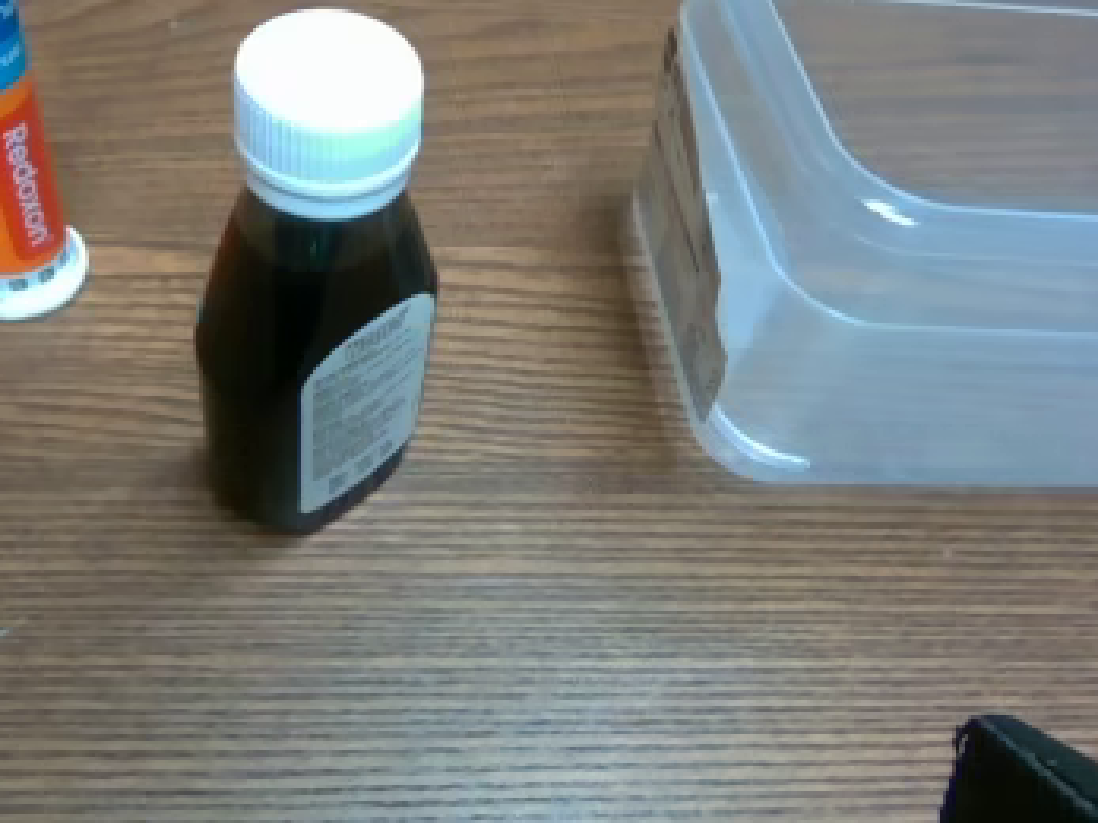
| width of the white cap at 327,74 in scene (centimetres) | 2.8 |
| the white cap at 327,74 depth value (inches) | 6.2 |
